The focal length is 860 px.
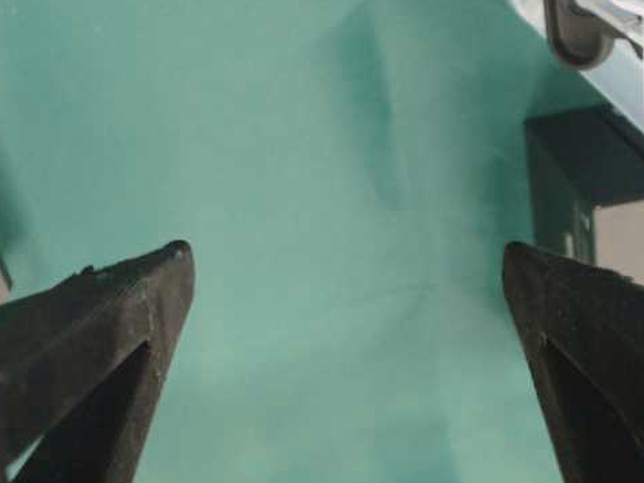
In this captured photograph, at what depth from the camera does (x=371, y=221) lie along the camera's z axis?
0.404m

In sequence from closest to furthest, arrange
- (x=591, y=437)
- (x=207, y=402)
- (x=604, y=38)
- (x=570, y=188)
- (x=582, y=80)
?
(x=591, y=437)
(x=604, y=38)
(x=570, y=188)
(x=582, y=80)
(x=207, y=402)

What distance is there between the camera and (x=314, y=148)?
1.257ft

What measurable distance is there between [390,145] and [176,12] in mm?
109

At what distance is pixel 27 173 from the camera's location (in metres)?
0.375

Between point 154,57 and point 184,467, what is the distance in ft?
0.744

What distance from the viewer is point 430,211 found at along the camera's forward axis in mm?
405

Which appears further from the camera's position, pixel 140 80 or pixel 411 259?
pixel 411 259

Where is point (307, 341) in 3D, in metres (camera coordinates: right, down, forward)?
(-0.007, 0.050, 0.434)

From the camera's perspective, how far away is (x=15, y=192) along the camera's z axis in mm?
379

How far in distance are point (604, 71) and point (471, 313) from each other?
184 millimetres

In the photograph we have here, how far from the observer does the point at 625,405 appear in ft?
0.362

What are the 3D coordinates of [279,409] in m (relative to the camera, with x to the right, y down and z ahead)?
(-0.022, 0.088, 0.453)

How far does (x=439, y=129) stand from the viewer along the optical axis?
0.385 metres

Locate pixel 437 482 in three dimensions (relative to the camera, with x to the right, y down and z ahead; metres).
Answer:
(0.066, 0.137, 0.492)

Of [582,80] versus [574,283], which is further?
[582,80]

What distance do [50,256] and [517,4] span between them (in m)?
0.233

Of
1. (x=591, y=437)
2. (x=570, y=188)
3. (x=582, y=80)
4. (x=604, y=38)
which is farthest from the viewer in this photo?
(x=582, y=80)

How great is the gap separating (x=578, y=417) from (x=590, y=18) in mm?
159

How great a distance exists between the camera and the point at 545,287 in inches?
5.50

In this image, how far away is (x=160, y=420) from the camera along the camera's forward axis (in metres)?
0.449

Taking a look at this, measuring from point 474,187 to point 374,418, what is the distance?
0.466ft
